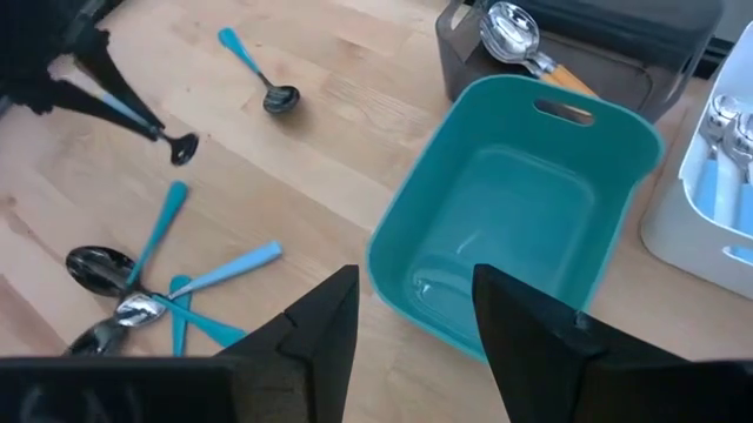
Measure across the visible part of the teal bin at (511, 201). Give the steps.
Physical size ≈ 14.7 cm
Edges: (417, 161), (605, 263)
Size in the image = √((605 − 417)² + (263 − 161)²) = 214 px
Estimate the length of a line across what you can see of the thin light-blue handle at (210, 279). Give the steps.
Physical size ≈ 11.0 cm
Edges: (171, 297), (280, 247)
Size in the image = √((280 − 171)² + (297 − 247)²) = 120 px
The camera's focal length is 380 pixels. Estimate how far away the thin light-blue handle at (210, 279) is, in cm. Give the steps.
Depth = focal length × physical size / size in the image = 380 × 11.0 / 120 = 34.8 cm
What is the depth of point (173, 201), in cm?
38.9
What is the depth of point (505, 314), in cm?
8.5
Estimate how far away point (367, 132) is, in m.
0.393
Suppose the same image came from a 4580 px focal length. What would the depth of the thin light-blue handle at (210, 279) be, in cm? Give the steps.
Depth = focal length × physical size / size in the image = 4580 × 11.0 / 120 = 419.8 cm
